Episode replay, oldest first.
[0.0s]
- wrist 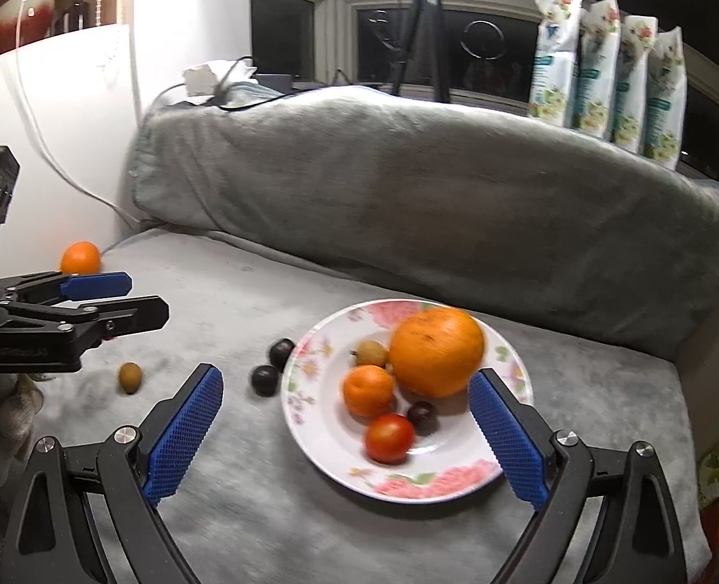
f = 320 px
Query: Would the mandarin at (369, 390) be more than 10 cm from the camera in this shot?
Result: yes
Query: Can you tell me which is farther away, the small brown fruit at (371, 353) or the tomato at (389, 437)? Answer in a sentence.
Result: The farther one is the small brown fruit.
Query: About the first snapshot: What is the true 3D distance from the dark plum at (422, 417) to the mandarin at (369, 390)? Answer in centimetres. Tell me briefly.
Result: approx 4.1 cm
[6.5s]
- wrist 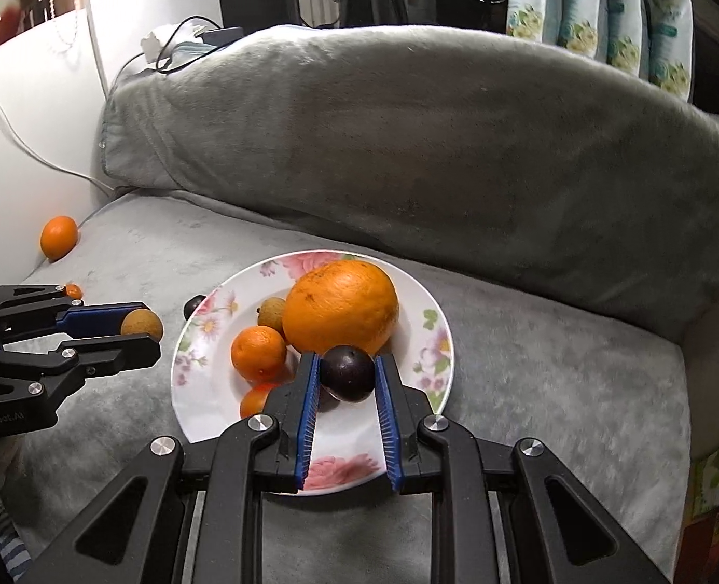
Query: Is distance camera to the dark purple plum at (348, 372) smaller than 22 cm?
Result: yes
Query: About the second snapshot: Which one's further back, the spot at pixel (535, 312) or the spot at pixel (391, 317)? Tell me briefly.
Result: The spot at pixel (535, 312).
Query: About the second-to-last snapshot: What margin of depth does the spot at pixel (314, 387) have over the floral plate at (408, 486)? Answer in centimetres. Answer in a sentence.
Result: The spot at pixel (314, 387) is farther by 6.6 cm.
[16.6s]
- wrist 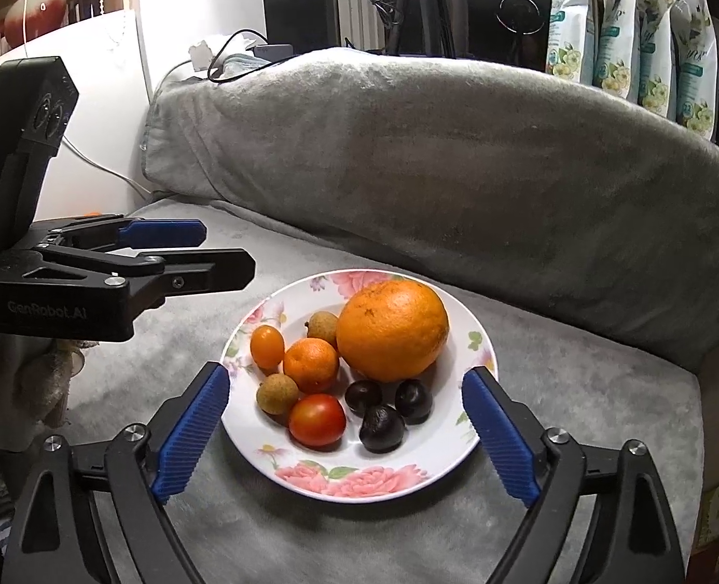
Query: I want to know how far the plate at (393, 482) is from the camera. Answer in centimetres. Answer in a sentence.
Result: It's about 13.9 cm away.
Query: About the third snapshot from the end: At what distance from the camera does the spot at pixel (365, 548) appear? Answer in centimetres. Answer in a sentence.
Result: That's 14.3 cm.
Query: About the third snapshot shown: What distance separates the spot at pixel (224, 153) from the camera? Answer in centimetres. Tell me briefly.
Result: Close to 35.7 cm.
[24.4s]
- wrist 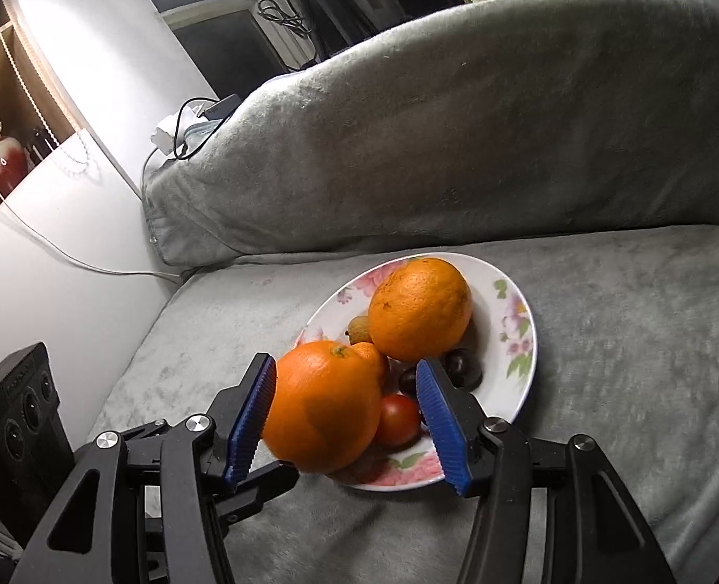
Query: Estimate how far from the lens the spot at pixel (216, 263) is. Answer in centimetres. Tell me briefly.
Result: Estimated at 52.8 cm.
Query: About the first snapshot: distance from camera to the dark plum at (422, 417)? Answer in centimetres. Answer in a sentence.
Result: It's 20.2 cm away.
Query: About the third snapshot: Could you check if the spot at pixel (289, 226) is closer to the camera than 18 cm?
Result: no
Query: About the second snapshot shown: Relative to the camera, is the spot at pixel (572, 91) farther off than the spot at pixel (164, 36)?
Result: no
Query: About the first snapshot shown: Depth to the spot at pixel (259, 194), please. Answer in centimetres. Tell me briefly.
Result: Maybe 35.3 cm.
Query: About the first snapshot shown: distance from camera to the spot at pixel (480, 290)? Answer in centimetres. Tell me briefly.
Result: Maybe 31.5 cm.
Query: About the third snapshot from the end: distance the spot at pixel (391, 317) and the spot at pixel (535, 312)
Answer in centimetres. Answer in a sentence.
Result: My estimate is 13.3 cm.
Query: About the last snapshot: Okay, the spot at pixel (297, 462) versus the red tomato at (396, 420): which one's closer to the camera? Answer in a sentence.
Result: It looks like the spot at pixel (297, 462) is nearer.
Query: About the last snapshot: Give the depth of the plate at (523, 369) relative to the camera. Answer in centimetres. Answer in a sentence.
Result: It's roughly 15.4 cm from the lens.
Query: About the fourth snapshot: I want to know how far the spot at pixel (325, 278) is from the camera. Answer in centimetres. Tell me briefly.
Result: Approximately 34.9 cm.
